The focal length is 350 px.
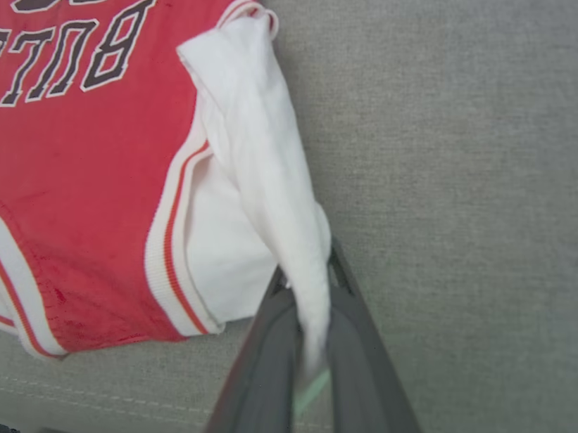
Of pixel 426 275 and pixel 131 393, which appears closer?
pixel 426 275

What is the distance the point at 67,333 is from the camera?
15.3cm

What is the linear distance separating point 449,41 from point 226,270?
150 millimetres

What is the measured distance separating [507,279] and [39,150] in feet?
0.762

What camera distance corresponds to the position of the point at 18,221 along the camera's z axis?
17.0cm

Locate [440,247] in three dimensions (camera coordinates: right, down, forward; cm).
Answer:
(6.1, 1.3, 13.6)

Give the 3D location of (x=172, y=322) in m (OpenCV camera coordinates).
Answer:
(-0.048, 0.044, 0.144)

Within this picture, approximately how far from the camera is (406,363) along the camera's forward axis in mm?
125

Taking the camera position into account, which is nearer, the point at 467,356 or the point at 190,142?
the point at 467,356

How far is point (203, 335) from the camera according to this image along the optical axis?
6.04 inches

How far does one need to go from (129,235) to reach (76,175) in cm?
5.1

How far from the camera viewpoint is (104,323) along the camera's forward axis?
154 mm

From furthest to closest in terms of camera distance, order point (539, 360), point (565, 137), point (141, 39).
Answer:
1. point (141, 39)
2. point (565, 137)
3. point (539, 360)

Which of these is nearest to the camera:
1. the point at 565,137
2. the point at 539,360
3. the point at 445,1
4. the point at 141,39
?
the point at 539,360

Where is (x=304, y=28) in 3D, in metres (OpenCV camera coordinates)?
(0.008, -0.099, 0.181)

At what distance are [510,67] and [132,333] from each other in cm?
21.0

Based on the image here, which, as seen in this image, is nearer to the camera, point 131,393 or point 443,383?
point 443,383

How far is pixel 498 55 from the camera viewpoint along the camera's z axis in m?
0.156

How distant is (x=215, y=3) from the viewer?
0.638 feet

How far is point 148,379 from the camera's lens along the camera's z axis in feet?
0.505

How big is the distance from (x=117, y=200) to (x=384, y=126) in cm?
12.7

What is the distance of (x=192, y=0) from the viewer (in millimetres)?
202

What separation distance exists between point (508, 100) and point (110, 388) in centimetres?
22.2
